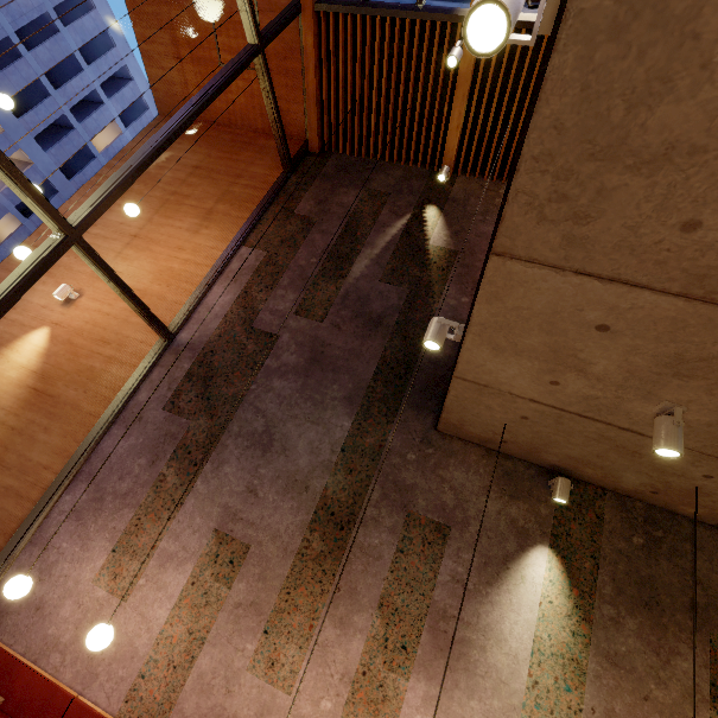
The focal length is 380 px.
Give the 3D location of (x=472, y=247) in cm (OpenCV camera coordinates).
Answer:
(184, -179, 612)

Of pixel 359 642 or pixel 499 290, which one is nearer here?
pixel 499 290

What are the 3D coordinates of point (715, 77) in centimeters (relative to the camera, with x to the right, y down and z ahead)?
(110, -87, 118)

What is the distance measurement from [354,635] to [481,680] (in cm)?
125

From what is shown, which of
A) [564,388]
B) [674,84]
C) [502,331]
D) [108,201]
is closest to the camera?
[674,84]

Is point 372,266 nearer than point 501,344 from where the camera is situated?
No

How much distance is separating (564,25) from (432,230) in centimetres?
529

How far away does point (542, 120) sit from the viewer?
4.79 ft

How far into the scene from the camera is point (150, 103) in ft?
98.1

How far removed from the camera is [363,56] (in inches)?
258

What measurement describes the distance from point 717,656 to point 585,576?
47.2 inches

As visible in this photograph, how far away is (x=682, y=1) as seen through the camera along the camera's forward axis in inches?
42.7

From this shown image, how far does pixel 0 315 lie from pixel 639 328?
16.7ft

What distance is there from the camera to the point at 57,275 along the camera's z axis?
655 centimetres

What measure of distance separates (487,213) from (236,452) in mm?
5476

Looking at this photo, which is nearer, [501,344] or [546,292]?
[546,292]

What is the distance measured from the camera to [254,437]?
4848mm

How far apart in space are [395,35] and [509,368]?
6.04 metres

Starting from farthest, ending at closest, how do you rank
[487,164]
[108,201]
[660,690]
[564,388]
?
[487,164]
[108,201]
[660,690]
[564,388]

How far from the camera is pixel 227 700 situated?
357 centimetres

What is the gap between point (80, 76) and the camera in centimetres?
2499

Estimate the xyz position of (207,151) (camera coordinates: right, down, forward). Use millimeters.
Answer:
(-3133, -4290, 7976)

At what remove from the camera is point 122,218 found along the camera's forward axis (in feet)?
23.4
